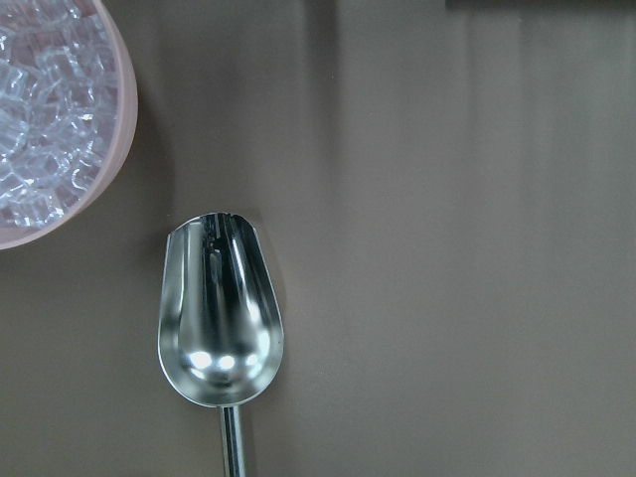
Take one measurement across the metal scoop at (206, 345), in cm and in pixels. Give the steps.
Real size ~ 9.6 cm
Opposite edges: (158, 345), (282, 345)
Size in the image = 282 - 158 = 124 px
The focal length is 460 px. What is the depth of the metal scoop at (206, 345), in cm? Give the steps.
Depth = focal length * real size / size in the image = 460 * 9.6 / 124 = 35.6 cm
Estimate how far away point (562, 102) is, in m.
0.362
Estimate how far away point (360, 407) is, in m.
0.401
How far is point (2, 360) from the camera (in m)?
0.397
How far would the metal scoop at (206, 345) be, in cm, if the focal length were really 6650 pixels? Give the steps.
Depth = focal length * real size / size in the image = 6650 * 9.6 / 124 = 514.8 cm
